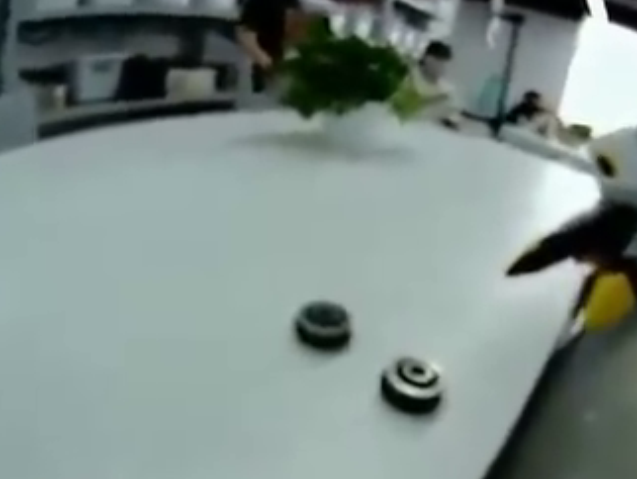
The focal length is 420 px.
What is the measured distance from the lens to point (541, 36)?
437.7 cm

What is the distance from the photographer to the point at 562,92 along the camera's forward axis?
171.00 inches

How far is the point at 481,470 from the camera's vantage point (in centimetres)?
21.3

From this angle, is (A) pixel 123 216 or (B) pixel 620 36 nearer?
(A) pixel 123 216

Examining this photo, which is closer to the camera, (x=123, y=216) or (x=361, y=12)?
(x=123, y=216)

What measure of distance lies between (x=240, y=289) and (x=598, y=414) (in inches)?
12.25

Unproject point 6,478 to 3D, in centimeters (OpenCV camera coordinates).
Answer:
(-18.0, 12.2, 16.0)

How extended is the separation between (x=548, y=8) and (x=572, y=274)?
5.427 metres

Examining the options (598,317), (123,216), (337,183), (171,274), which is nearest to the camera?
(598,317)

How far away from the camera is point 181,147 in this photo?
0.868m

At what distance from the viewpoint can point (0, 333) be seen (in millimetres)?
269

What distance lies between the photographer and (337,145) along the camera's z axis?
3.277 feet

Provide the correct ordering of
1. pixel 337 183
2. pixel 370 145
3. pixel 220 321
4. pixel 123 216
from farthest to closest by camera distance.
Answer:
pixel 370 145 > pixel 337 183 > pixel 123 216 > pixel 220 321

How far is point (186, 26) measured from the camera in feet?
8.574

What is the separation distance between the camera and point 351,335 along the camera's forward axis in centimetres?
31.2

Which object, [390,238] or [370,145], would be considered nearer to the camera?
[390,238]

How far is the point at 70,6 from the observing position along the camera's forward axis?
1.566 meters

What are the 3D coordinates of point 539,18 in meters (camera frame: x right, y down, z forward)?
(2.707, -2.982, 4.326)

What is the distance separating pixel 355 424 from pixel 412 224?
381 millimetres

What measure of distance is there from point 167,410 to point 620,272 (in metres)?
0.328

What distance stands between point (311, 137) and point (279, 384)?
2.931 ft

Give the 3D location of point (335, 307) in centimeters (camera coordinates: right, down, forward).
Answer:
(1.3, 5.2, 32.1)

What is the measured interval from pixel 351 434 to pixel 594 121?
17.499 ft
